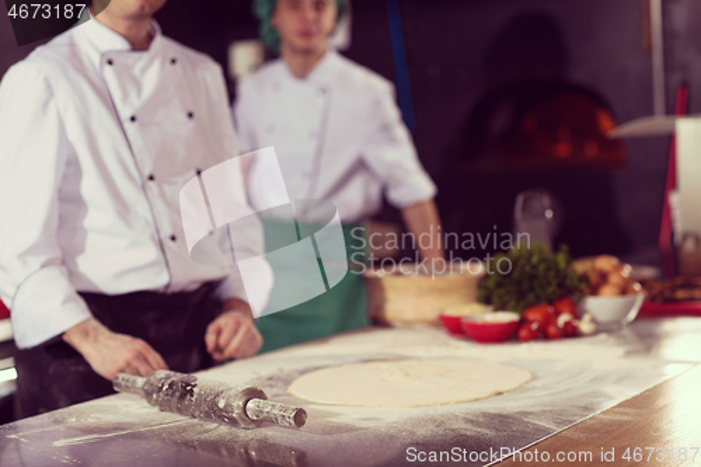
Operator: Along whichever side is longest, how long is the red bowl @ (491, 326)?
Robot: It's 0.3 ft long.
Operator: If you measured the pizza dough @ (407, 382) with a tape, what would you get along its longest side?
Robot: around 1.3 ft
Operator: what is distance of the green herb bunch @ (530, 278) to the camera
Robot: Roughly 7.3 ft.
Operator: length the white bowl @ (611, 310) please
Robot: Roughly 0.4 ft.
Operator: Need the farther of the black apron @ (121, 316) and the pizza dough @ (407, 382) from the camera.
Robot: Farther: the black apron
Operator: which one is more distant the rolling pin @ (209, 400) or the red bowl @ (491, 326)
Robot: the red bowl
